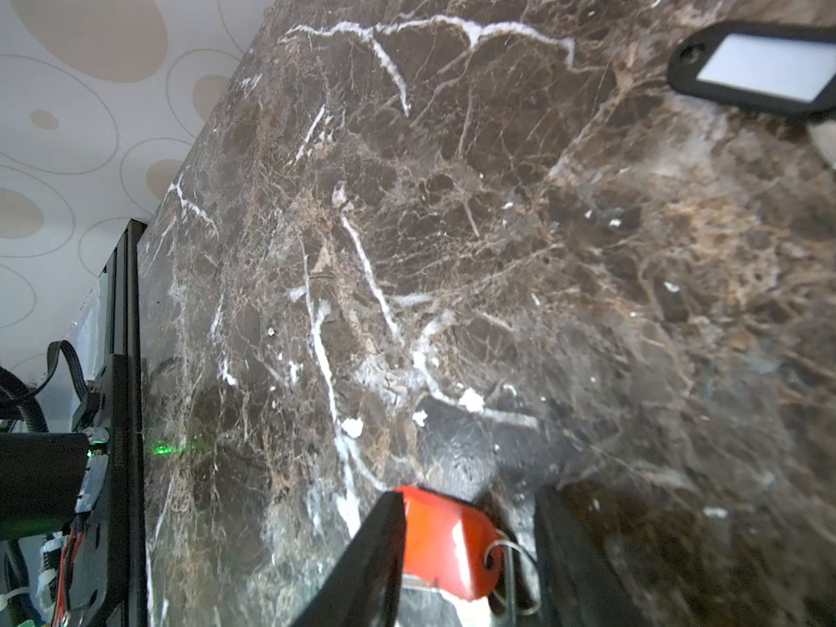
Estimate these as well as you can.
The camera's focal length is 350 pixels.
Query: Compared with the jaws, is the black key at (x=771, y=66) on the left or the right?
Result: right
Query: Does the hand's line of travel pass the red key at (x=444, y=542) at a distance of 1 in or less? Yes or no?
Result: yes
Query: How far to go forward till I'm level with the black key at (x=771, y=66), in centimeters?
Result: 5 cm
